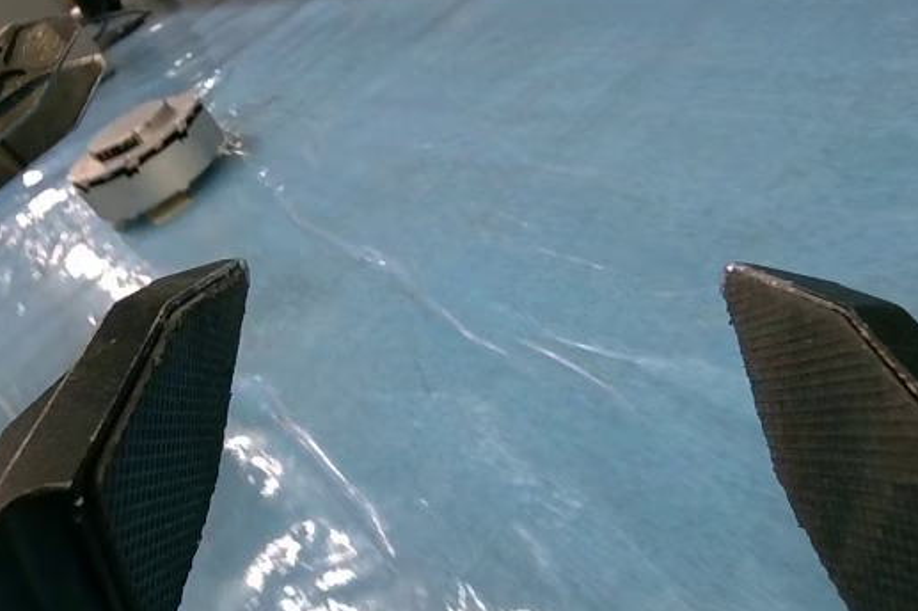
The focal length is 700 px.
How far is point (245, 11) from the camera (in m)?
0.69
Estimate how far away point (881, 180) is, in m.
0.19
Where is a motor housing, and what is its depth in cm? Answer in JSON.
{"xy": [148, 155], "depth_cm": 38.1}
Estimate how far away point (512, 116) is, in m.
0.30
